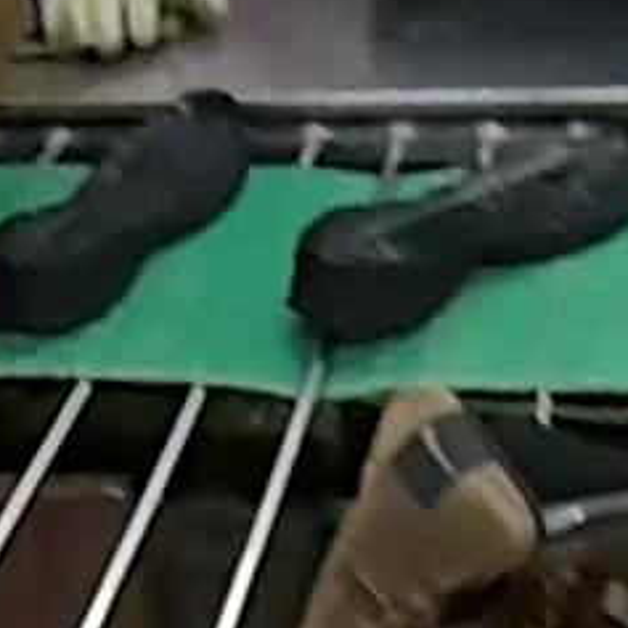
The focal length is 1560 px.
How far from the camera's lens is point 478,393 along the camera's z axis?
35.62 inches

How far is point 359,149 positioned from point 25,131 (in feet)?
0.89

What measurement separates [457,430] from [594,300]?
0.39m

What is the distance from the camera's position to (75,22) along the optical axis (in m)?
1.27

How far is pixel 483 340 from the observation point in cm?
95.9

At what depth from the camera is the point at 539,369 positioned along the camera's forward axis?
928 mm

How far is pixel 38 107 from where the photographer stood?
124.3cm

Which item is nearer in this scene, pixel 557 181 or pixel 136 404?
pixel 136 404

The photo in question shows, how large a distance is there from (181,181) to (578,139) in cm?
29.2

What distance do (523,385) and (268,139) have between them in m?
0.37

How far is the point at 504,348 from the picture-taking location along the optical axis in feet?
3.11

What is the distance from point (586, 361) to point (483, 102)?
329 mm

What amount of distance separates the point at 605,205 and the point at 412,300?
17.6cm

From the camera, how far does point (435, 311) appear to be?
0.98 meters

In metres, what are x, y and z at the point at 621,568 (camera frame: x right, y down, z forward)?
(0.117, 0.097, 0.591)

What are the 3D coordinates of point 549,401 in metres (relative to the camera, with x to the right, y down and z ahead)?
(0.137, 0.051, 0.900)

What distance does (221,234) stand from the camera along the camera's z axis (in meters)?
1.11

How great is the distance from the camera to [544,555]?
1.925 feet

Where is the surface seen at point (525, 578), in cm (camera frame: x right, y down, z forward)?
(8.0, 10.0, 58.5)
